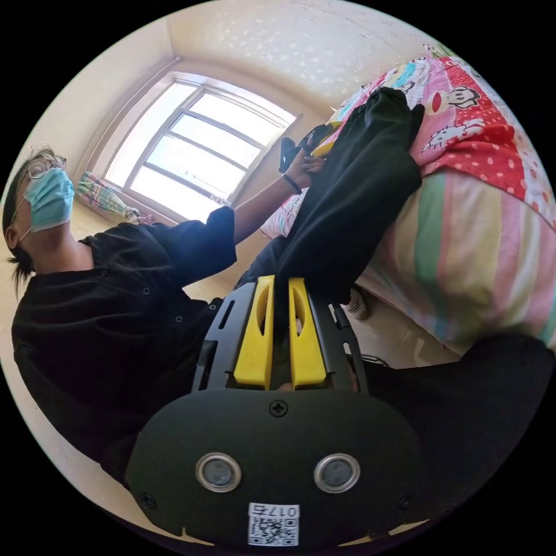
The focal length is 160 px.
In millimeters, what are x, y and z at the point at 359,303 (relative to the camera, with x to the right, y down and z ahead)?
(429, 105, 794)

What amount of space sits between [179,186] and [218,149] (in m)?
0.612

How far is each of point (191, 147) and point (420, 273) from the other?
7.370 feet

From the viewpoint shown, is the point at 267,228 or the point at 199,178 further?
the point at 199,178

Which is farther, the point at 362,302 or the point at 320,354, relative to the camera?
the point at 362,302

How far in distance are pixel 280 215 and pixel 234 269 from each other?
1.308m

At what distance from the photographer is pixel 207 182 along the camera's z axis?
1.511m

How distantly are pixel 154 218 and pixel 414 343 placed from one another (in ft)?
7.431

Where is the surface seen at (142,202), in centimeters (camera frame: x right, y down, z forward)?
(-156.6, -92.5, 133.9)

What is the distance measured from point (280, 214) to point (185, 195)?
61.17 inches

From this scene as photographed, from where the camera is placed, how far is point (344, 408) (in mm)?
43

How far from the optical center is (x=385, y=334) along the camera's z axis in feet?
2.223

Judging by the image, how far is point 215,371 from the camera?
6.0 centimetres

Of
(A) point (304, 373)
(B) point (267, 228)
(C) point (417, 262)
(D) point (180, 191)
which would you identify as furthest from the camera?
(D) point (180, 191)

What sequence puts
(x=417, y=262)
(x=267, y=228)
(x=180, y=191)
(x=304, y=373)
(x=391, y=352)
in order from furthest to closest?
1. (x=180, y=191)
2. (x=267, y=228)
3. (x=391, y=352)
4. (x=417, y=262)
5. (x=304, y=373)

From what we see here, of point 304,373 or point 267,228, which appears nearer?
point 304,373

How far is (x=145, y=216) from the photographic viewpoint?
1238 mm

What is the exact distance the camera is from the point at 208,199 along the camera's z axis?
5.184 feet

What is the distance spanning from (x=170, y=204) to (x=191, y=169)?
46.1cm

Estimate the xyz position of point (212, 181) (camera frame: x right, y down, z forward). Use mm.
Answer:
(-735, -1137, 1522)

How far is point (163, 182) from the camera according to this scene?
53.81 inches

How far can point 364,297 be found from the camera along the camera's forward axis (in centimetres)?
82.9

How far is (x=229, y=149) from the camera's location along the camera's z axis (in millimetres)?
1429
